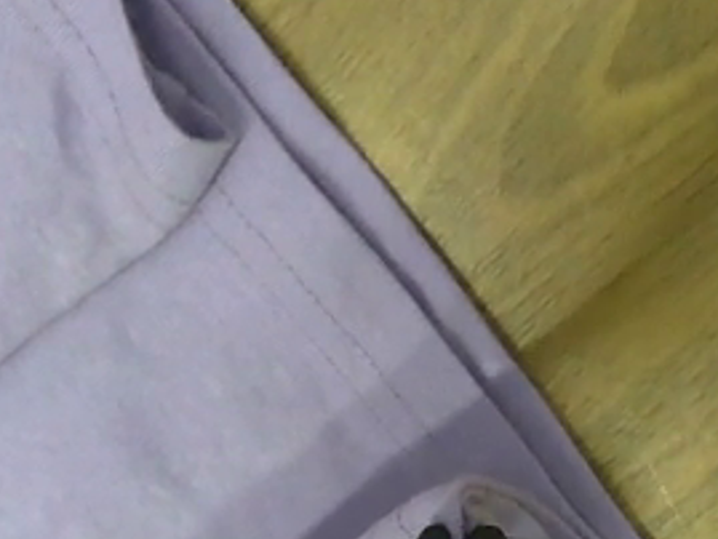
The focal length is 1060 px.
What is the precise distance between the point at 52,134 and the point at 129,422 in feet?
0.175

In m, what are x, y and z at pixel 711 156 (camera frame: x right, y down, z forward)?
(0.053, -0.017, 0.157)

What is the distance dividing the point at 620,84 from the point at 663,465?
0.210 ft

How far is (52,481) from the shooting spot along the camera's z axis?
8.28 inches

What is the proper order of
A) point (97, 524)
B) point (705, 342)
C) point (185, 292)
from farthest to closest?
point (97, 524) → point (185, 292) → point (705, 342)

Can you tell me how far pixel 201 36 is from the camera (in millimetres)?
173

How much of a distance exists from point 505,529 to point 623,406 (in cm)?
2.9

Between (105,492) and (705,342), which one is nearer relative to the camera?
(705,342)

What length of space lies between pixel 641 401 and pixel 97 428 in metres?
0.101

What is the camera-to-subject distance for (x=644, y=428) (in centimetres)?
17.3

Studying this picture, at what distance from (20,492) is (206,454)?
0.138ft

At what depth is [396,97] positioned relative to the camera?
16.9 centimetres

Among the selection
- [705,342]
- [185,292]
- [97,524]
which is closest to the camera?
[705,342]

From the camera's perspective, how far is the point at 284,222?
0.585 ft

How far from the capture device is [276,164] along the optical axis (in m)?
0.175

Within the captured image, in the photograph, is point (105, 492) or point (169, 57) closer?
point (169, 57)

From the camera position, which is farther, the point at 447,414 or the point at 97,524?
the point at 97,524

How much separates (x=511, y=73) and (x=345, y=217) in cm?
3.5

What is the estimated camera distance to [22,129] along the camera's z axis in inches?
7.32

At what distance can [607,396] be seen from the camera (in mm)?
173

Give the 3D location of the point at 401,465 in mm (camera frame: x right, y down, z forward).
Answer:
(8, 35, 187)

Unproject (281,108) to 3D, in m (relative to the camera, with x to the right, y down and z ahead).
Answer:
(-0.012, -0.025, 0.173)

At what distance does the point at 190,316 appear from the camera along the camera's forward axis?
190 millimetres
